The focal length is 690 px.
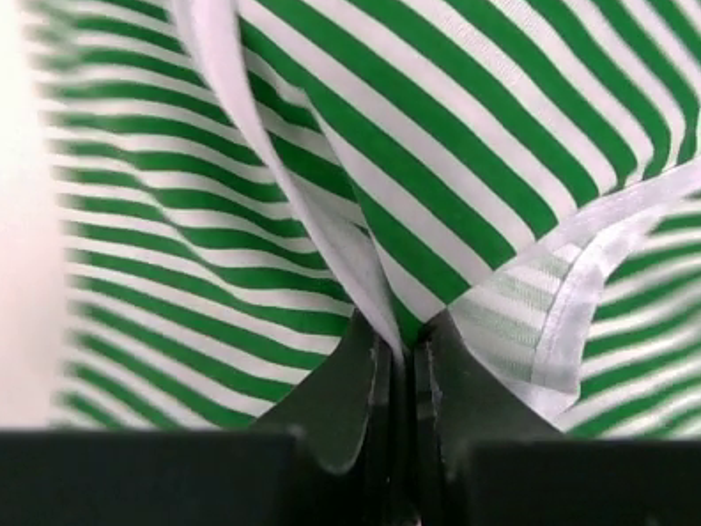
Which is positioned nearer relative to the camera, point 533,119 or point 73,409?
point 533,119

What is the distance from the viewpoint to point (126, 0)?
24.9 centimetres

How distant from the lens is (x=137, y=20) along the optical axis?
248mm

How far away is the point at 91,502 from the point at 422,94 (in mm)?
176

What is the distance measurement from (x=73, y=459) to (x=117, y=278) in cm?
24.0

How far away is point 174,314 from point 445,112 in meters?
0.127

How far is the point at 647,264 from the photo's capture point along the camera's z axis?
235 millimetres

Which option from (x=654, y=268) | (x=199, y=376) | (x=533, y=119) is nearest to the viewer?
(x=533, y=119)

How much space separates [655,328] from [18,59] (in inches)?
10.11

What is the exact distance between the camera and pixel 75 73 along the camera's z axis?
0.852 feet

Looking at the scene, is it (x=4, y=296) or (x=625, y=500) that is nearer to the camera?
(x=625, y=500)

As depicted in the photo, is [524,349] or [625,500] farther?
[524,349]

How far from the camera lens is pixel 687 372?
9.59 inches

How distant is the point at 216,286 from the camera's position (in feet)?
0.829

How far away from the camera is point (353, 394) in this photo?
3.82 inches

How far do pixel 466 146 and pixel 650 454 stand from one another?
0.558 feet

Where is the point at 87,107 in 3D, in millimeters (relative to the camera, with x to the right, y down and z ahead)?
(-95, -57, 259)

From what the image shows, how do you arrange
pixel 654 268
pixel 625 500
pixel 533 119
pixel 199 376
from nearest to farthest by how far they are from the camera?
1. pixel 625 500
2. pixel 533 119
3. pixel 654 268
4. pixel 199 376

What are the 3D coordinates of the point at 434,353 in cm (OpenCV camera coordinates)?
(1.4, 1.5, 11.6)

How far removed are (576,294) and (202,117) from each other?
0.139m

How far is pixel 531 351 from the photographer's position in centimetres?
20.7

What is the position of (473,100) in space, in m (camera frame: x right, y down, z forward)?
(0.036, -0.047, 0.196)

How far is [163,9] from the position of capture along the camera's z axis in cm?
24.5
